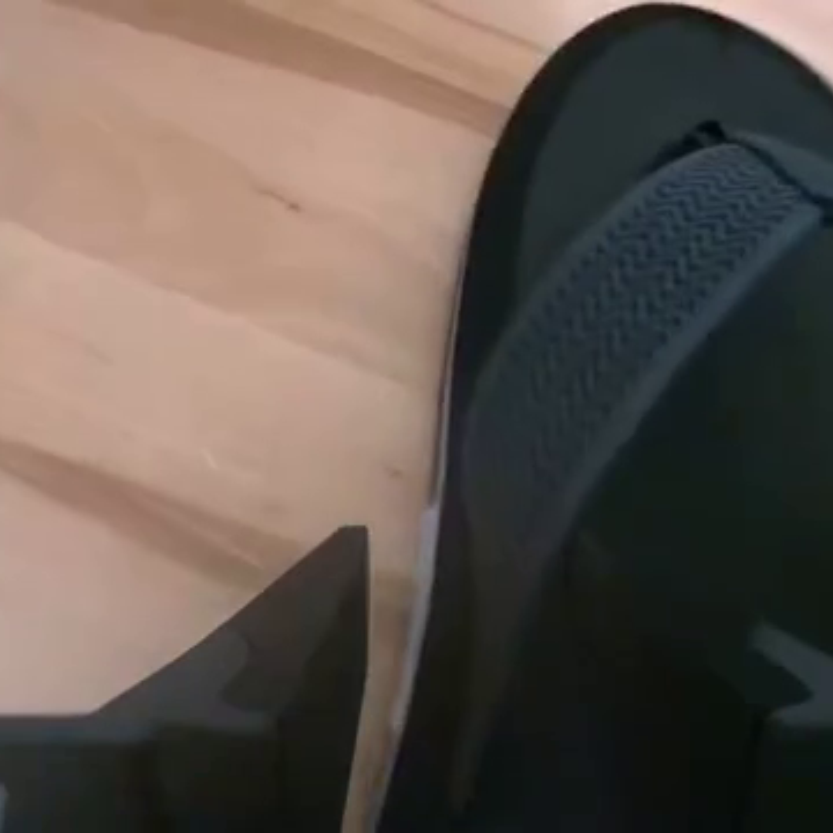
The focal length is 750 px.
<question>Operator check: the strap located at (644, 325) left or right of TCP?</question>
<answer>right</answer>
<question>find the forward offset of the strap located at (644, 325) from the fingertips along the tool axis
Give it in centimetres. Just the number.</question>
<answer>1.0</answer>
<question>Camera frame question: should the TCP go up or down to point at the strap located at (644, 325)?</question>
<answer>up</answer>
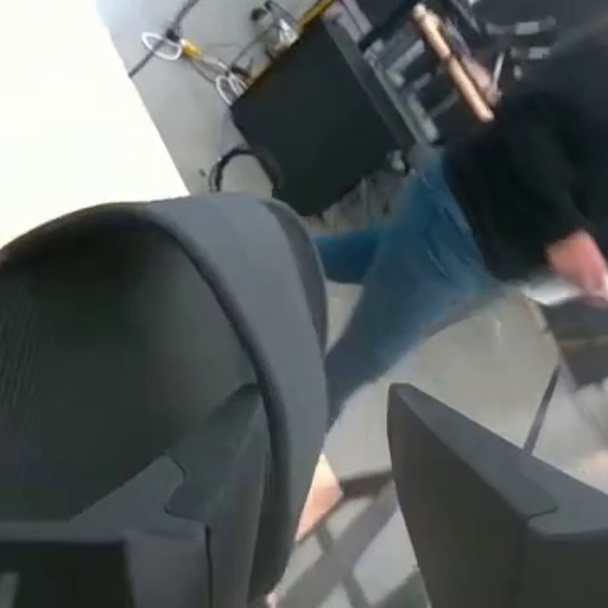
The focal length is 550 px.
<question>Operator check: the strap located at (85, 372) left or right of TCP?</question>
<answer>left</answer>
<question>find the forward offset of the strap located at (85, 372) from the fingertips along the tool axis
Give it in centimetres. Just the number.</question>
<answer>3.2</answer>
